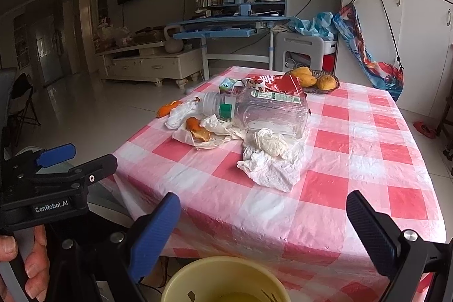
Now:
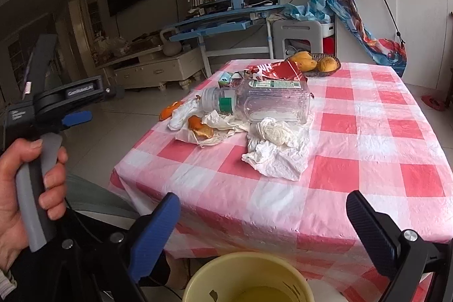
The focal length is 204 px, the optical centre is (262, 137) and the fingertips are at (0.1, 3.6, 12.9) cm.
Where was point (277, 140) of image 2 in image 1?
[273, 151]
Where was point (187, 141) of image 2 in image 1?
[184, 142]
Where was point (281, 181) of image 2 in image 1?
[273, 191]
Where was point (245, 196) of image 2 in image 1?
[237, 202]
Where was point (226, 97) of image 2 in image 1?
[226, 103]
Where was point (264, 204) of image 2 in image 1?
[255, 211]
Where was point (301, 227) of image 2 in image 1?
[289, 237]
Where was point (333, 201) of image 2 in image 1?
[321, 215]
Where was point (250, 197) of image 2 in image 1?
[242, 203]
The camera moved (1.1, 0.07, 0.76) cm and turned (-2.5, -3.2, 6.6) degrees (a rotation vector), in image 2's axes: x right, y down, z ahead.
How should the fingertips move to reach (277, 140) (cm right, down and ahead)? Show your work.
In image 1: (273, 151)
Lens distortion: small
Corrected for the turn = (273, 151) rotated by (2.5, 3.2, -6.6) degrees = (285, 140)
Parallax in x = 285 − 277 = 8 px, too small to triangulate
Depth by eye ≈ 26.7 cm
Right of the camera = (x − centre x) × depth / focal length = (277 − 262) × 26.7 / 204 = 2.0 cm
Down from the camera = (y − centre y) × depth / focal length = (140 − 137) × 26.7 / 204 = 0.4 cm
Offset = (right, down, depth) − fingertips = (2.0, 0.4, 26.7) − (0.1, 3.6, 12.9) = (1.9, -3.2, 13.8) cm
If I closed now, would that point be between the fingertips? no
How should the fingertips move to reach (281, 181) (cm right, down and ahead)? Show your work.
In image 1: (273, 191)
Lens distortion: small
Corrected for the turn = (273, 191) rotated by (2.5, 3.2, -6.6) degrees = (290, 180)
Parallax in x = 290 − 281 = 9 px, too small to triangulate
Depth by eye ≈ 22.6 cm
Right of the camera ≈ 2.2 cm
Down from the camera ≈ 5.0 cm
Offset = (right, down, depth) − fingertips = (2.2, 5.0, 22.6) − (0.1, 3.6, 12.9) = (2.1, 1.4, 9.7) cm
If I closed now, would that point be between the fingertips? no
